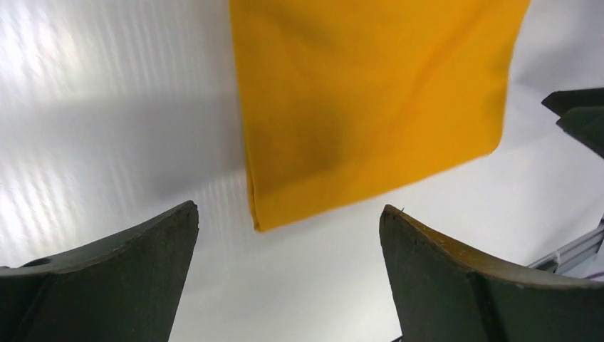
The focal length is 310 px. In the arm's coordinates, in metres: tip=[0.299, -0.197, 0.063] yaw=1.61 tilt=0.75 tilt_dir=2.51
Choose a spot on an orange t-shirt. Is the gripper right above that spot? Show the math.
Orange t-shirt: pixel (370, 92)
Spot straight below the gripper: (254, 181)
Gap right in the picture ≈ 0.083 m
Gap up in the picture ≈ 0.050 m
Picture right, in the arm's axes = (cos(yaw), sin(yaw)) = (cos(1.61), sin(1.61)) = (-0.039, 0.999)
Picture up, in the arm's axes = (-sin(yaw), cos(yaw)) = (-0.999, -0.039)
Move = gap right × picture right + gap up × picture up = 0.083 × (-0.039, 0.999) + 0.050 × (-0.999, -0.039) = (-0.053, 0.081) m
Goal = tip + move = (0.299, -0.197) + (-0.053, 0.081) = (0.246, -0.116) m
Length of the move = √((-0.053)² + 0.081²) = 0.097 m
Lined up (within 0.02 m)? 0.097 ≥ 0.02, so no
